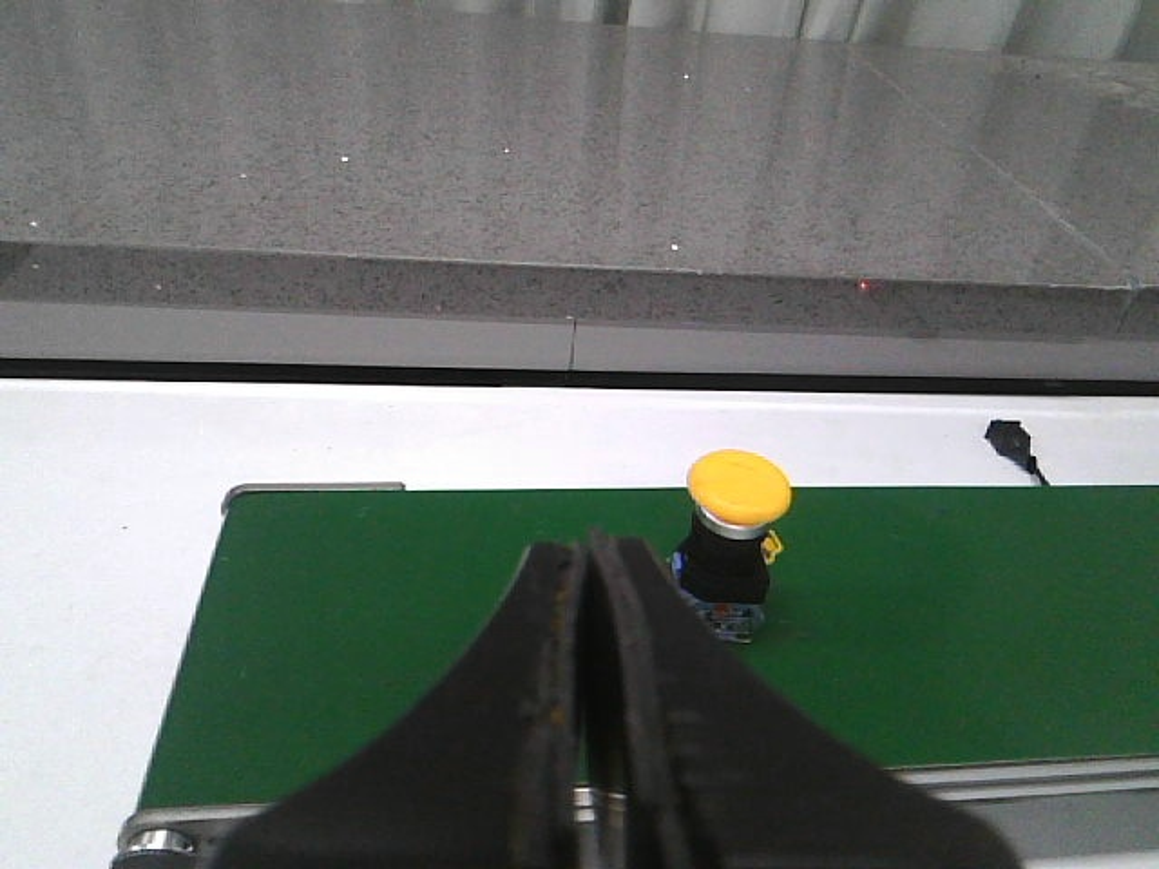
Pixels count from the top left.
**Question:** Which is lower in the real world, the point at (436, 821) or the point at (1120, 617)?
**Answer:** point at (1120, 617)

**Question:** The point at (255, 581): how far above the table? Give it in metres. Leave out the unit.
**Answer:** 0.067

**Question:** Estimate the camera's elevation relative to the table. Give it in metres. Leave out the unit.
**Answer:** 0.351

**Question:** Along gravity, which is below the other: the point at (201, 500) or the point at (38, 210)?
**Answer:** point at (201, 500)

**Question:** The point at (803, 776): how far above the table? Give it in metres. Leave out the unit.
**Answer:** 0.293

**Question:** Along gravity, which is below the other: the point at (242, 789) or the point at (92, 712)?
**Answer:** point at (92, 712)

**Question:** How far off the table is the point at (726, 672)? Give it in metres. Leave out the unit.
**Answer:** 0.284

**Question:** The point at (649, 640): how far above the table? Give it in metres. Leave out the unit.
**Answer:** 0.281

